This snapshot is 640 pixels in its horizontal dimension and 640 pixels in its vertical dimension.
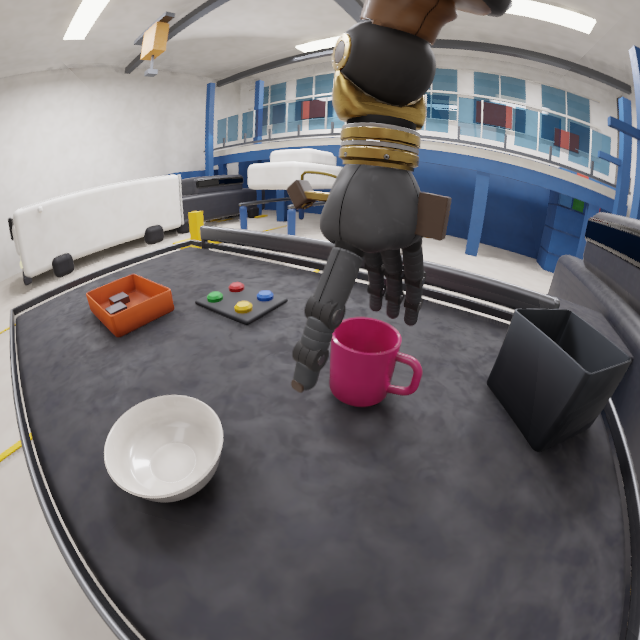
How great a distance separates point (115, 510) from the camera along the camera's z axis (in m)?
0.180

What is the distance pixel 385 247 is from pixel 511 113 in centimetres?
809.2

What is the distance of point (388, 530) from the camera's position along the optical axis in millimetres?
198

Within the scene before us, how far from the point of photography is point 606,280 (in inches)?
43.97

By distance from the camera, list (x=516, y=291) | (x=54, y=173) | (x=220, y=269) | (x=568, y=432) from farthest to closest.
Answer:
(x=54, y=173) > (x=220, y=269) > (x=516, y=291) > (x=568, y=432)

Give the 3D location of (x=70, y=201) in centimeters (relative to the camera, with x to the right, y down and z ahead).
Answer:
(-439.8, -208.9, 321.4)

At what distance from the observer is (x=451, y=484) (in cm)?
23.6

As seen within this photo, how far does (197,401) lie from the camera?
0.274 m

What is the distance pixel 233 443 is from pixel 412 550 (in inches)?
8.51

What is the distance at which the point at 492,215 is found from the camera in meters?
5.968

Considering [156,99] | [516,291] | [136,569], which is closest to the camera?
[136,569]

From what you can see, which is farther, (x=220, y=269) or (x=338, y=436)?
(x=220, y=269)

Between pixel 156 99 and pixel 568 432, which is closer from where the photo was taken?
pixel 568 432

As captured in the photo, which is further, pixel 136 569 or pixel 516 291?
pixel 516 291

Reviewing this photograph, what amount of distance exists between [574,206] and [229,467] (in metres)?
7.056

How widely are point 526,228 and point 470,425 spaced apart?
25.496ft

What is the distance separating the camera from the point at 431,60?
12.0 centimetres

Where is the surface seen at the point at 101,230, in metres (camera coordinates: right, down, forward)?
(-4.135, -1.694, 3.973)

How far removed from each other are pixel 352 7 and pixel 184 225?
6.004 meters

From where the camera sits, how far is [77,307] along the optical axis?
55.5 cm

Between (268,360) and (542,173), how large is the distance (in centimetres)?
588.9

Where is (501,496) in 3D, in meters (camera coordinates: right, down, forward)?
(0.193, 0.188, 0.212)

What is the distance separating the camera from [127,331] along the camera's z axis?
45.9 centimetres
